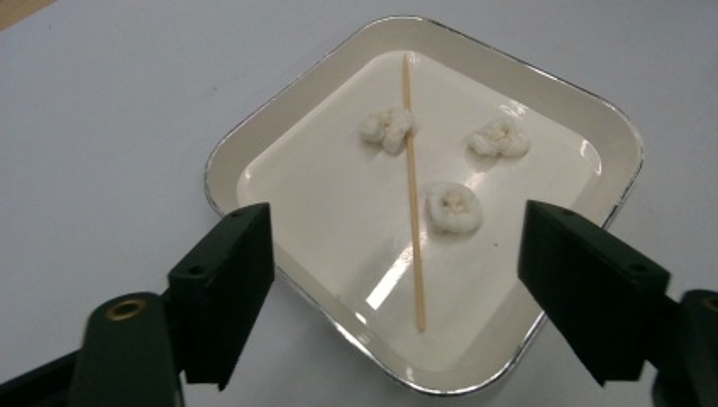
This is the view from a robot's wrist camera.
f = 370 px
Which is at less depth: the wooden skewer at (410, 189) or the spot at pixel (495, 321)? spot at pixel (495, 321)
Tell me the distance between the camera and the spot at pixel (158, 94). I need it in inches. 8.6
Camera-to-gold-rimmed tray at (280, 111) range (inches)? 7.3
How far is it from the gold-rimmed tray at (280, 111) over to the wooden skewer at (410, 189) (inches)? 3.0
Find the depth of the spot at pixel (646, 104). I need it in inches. 7.3
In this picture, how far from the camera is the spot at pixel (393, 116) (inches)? 6.9
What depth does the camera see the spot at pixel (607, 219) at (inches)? 5.4
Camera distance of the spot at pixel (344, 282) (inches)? 6.0
